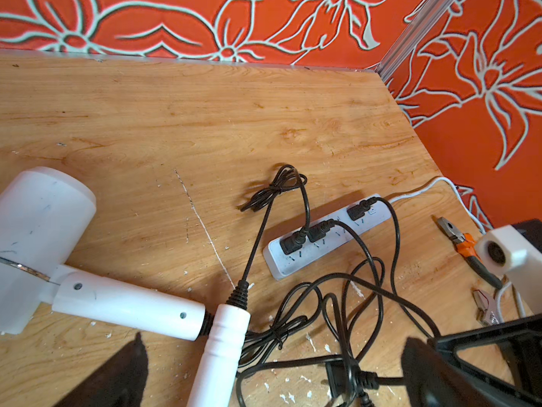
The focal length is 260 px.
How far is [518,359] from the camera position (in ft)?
0.611

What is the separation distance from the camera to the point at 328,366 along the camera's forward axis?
302 millimetres

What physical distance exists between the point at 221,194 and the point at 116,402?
0.279 meters

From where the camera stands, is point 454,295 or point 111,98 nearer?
point 111,98

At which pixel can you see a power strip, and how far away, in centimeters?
(326, 239), 35.1 centimeters

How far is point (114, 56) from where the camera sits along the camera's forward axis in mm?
388

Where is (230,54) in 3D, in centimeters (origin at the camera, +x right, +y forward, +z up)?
(-7.6, 48.6, 26.1)

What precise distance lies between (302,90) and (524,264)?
442 mm

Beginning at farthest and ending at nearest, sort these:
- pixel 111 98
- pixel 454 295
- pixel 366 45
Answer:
pixel 366 45
pixel 454 295
pixel 111 98

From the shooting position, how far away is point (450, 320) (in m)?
0.409

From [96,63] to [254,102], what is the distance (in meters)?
0.233

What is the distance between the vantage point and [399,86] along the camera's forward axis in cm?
71.3

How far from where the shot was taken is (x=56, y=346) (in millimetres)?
224

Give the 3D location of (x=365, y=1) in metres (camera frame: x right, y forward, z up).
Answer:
(0.188, 0.516, 0.377)

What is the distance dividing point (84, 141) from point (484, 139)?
2.471 ft

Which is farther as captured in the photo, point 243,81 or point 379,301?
point 243,81

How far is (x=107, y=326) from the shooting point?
0.243 metres

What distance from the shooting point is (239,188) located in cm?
36.7
